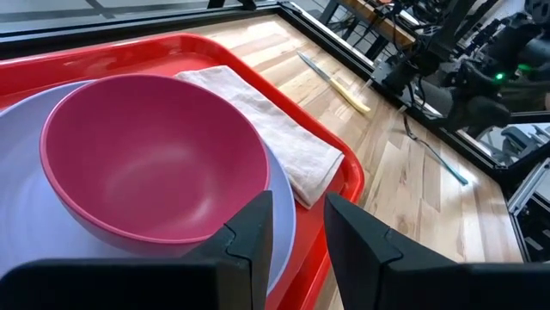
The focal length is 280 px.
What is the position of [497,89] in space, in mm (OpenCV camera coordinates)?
(388, -118, 484)

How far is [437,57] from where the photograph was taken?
635mm

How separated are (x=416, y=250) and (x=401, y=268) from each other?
10 millimetres

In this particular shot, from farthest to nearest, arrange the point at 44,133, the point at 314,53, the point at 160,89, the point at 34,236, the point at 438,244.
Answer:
the point at 314,53 → the point at 438,244 → the point at 160,89 → the point at 34,236 → the point at 44,133

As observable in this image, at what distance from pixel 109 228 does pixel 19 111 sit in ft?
0.497

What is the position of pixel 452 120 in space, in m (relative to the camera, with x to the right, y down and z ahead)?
(0.357, -0.076, 0.561)

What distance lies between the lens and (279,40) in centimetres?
64.9

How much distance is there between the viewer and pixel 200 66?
0.427 metres

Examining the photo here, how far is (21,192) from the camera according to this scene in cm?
20.4

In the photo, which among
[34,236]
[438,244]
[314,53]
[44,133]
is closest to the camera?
[44,133]

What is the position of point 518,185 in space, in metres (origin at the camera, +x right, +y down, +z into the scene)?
(0.584, 0.068, 0.663)

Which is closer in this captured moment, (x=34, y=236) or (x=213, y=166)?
(x=34, y=236)

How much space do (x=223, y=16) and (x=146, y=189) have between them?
450mm

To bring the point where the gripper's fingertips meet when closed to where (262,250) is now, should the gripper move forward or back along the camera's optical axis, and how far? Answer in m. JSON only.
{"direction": "back", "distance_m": 0.034}

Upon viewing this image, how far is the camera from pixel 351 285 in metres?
0.077

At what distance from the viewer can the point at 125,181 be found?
230mm

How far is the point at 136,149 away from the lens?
23.9 centimetres

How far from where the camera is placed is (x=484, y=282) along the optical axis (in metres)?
0.035

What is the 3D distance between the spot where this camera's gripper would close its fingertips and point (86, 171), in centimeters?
16.8

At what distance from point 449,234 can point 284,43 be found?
1.691 ft

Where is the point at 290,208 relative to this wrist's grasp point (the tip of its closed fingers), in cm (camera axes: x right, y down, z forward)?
(0.4, 3.2, 16.9)

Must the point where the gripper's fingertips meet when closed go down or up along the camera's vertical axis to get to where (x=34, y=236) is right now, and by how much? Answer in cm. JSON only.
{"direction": "down", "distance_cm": 3.6}

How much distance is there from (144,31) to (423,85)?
0.659 meters

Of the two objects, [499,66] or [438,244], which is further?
[499,66]

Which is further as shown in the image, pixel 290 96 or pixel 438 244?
pixel 290 96

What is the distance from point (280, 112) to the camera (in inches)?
16.92

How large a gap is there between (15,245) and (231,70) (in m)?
0.340
